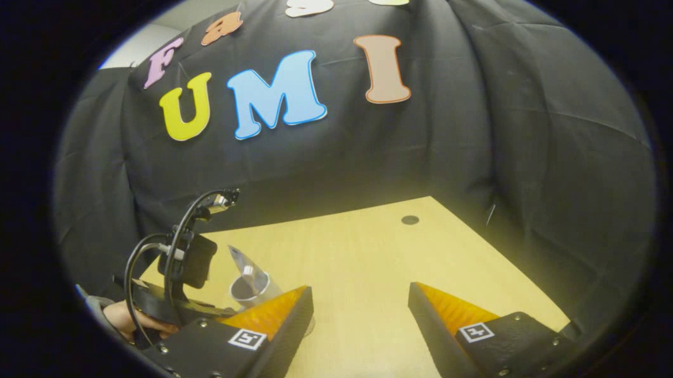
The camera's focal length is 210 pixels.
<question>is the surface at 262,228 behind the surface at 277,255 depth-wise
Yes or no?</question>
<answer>yes</answer>
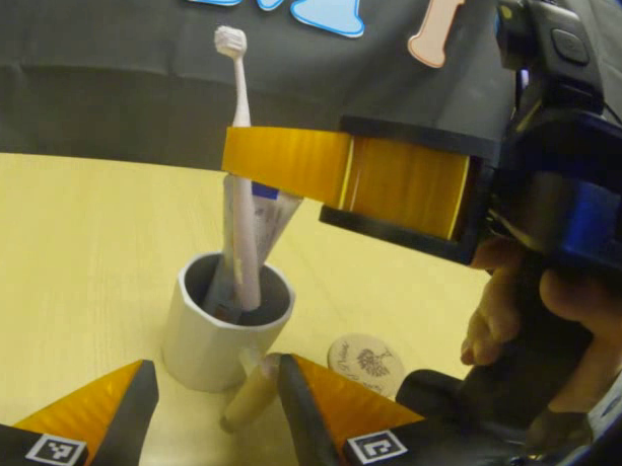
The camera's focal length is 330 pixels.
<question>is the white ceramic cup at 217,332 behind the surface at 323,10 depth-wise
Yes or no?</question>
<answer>no</answer>
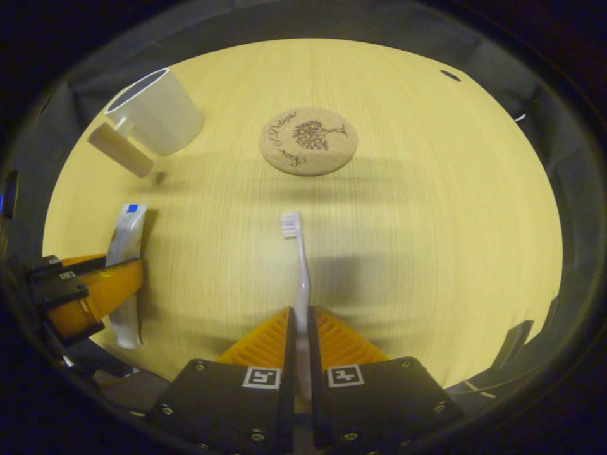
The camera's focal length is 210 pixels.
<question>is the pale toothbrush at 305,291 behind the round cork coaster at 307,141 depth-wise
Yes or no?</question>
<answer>no</answer>
